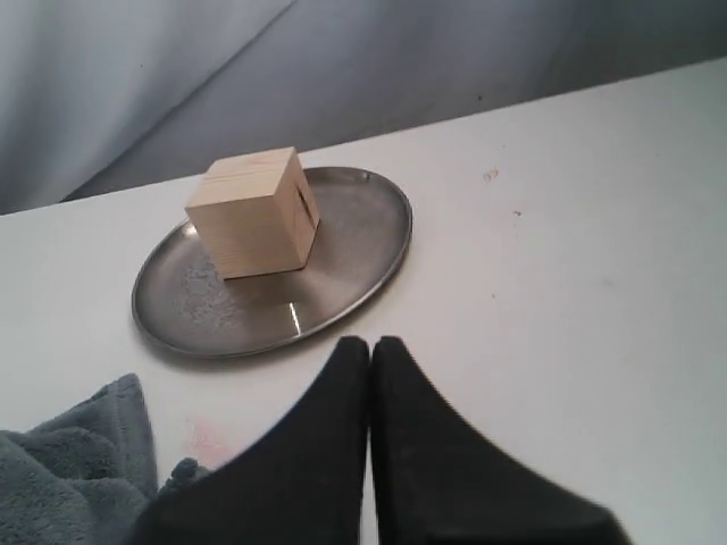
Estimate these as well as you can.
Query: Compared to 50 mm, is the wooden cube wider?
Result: yes
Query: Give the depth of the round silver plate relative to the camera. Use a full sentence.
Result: From where the picture was taken, the round silver plate is about 517 mm away.
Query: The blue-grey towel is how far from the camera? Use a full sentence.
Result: From the lens, the blue-grey towel is about 313 mm away.
